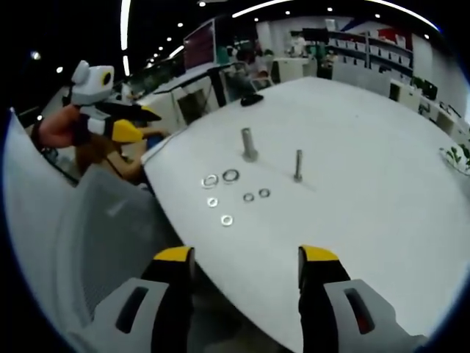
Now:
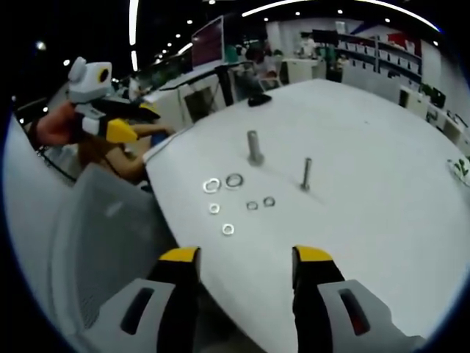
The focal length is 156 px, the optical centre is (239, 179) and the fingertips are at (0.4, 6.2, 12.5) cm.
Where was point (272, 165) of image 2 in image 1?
[266, 159]
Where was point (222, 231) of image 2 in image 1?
[221, 222]
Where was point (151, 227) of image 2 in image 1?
[152, 225]
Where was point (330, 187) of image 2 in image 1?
[322, 178]
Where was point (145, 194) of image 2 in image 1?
[145, 193]
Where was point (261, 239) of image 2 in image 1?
[259, 228]
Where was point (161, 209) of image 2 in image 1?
[161, 206]
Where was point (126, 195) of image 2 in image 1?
[127, 195]
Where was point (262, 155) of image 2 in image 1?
[256, 151]
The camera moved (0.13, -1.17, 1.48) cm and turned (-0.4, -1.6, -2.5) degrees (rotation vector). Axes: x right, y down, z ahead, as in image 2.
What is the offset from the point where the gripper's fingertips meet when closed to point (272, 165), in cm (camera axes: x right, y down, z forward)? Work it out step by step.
In image 1: (266, 159)
Lens distortion: small
Without the rotation = (266, 159) rotated by (0.4, 1.6, 2.5) degrees = (271, 159)
Disparity in y = 159 − 165 = -6 px, too small to triangulate
Estimated depth ≈ 30.0 cm
Right of the camera = (x − centre x) × depth / focal length = (272 − 239) × 30.0 / 156 = 6.3 cm
Down from the camera = (y − centre y) × depth / focal length = (165 − 179) × 30.0 / 156 = -2.7 cm
From the fingertips = (right, down, depth) − fingertips = (6.3, -2.7, 30.0) − (0.4, 6.2, 12.5) = (5.9, -8.9, 17.5) cm
Would the fingertips close on that exact spot? no
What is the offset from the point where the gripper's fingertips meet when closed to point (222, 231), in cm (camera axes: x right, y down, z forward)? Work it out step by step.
In image 1: (221, 222)
Lens distortion: too large to triangulate
Estimated depth ≈ 22.0 cm
Right of the camera ≈ -2.6 cm
Down from the camera ≈ 7.7 cm
From the fingertips = (right, down, depth) − fingertips = (-2.6, 7.7, 22.0) − (0.4, 6.2, 12.5) = (-3.0, 1.5, 9.5) cm
Would the fingertips close on that exact spot? no
